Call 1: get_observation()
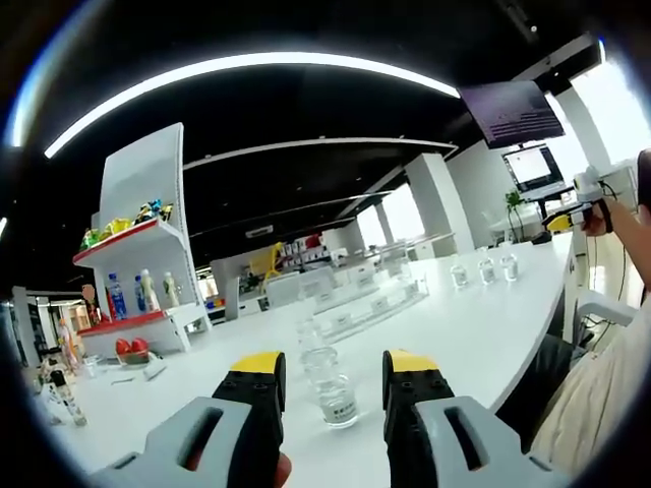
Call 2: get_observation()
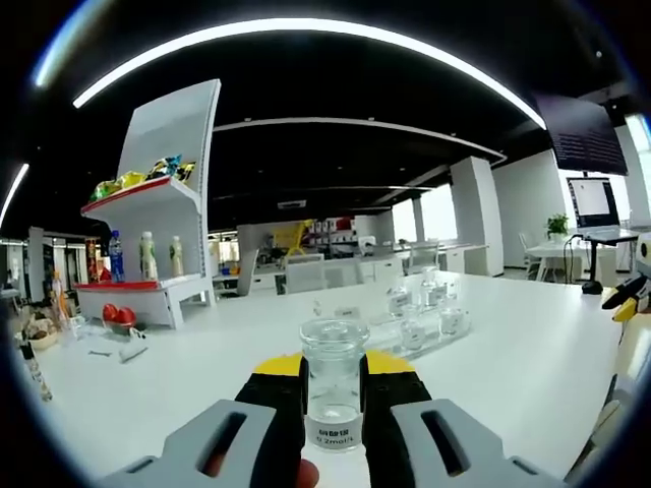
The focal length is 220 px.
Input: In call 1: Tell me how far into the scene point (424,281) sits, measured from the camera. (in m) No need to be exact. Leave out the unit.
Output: 0.58
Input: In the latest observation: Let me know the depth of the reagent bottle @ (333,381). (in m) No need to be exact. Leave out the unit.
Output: 0.09
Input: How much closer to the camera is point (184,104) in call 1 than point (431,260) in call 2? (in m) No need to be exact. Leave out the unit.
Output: 1.14
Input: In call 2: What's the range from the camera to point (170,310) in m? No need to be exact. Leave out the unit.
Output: 0.54
